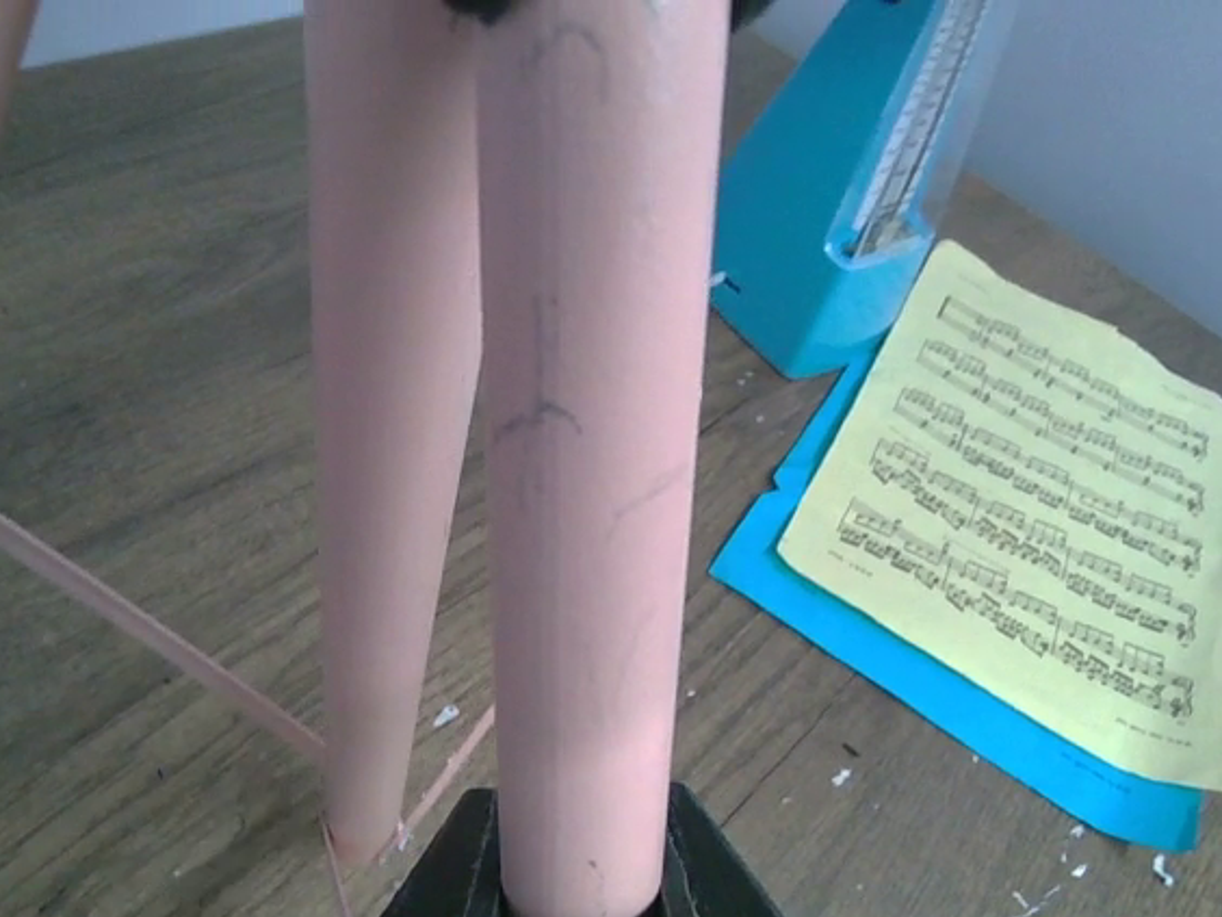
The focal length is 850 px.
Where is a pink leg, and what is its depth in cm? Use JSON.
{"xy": [599, 87], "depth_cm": 4.7}
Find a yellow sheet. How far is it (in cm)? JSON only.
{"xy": [1032, 499], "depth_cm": 42.4}
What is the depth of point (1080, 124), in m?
0.604
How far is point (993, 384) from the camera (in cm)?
47.1
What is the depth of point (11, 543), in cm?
29.3
